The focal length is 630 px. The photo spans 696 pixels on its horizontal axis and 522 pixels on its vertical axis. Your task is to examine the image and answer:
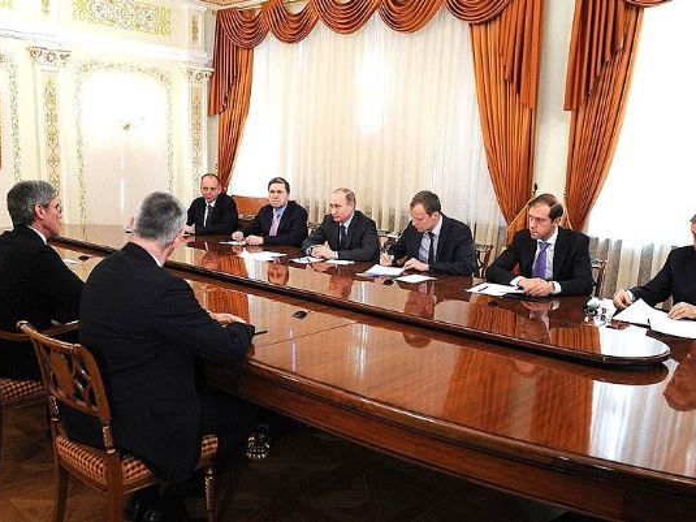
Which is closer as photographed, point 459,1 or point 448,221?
point 448,221

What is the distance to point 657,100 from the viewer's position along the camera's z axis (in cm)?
469

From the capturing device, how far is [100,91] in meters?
6.91

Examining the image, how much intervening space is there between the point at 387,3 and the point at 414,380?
484 centimetres

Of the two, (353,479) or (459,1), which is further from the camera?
(459,1)

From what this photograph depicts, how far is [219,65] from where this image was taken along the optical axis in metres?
7.66

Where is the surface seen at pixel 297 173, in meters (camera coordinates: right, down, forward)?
(-0.58, -0.99, 7.14)

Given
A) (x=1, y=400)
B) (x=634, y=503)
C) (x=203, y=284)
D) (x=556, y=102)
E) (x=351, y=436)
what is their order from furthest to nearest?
(x=556, y=102), (x=203, y=284), (x=1, y=400), (x=351, y=436), (x=634, y=503)

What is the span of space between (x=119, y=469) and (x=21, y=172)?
544 centimetres

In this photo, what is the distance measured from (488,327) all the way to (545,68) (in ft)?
11.1

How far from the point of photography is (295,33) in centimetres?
668

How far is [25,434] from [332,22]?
4.78m

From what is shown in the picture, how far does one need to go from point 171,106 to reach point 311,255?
13.8 ft

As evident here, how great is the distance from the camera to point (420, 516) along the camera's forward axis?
251 cm

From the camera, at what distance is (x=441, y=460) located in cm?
158

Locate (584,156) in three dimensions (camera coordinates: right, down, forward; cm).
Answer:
(181, -80, 491)

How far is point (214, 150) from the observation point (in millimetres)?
8027

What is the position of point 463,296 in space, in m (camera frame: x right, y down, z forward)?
(0.57, 0.17, 3.15)

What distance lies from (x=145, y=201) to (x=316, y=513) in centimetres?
138

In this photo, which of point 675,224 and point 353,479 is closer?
point 353,479

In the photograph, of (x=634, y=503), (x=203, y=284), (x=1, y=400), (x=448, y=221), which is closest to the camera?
(x=634, y=503)

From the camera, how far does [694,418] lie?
5.51 feet

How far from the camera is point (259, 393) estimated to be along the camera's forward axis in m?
1.96
